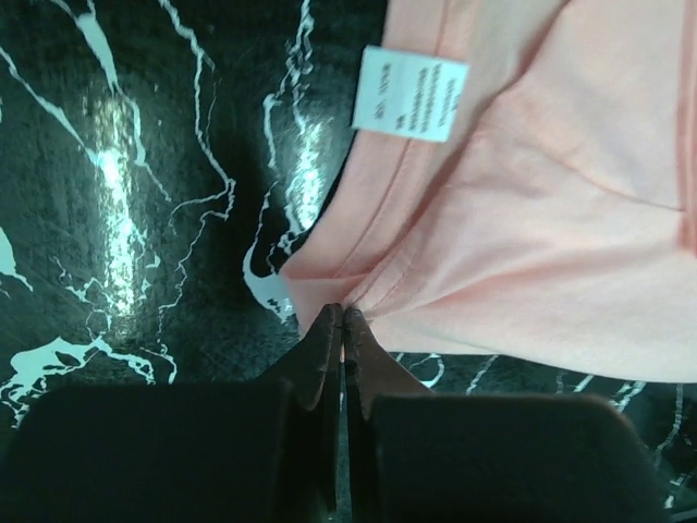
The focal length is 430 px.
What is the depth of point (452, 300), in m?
0.169
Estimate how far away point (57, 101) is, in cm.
11.6
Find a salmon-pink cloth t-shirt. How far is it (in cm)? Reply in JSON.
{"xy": [534, 239], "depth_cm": 16.9}
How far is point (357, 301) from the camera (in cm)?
15.8
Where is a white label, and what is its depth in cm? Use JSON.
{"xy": [410, 92], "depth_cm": 14.0}
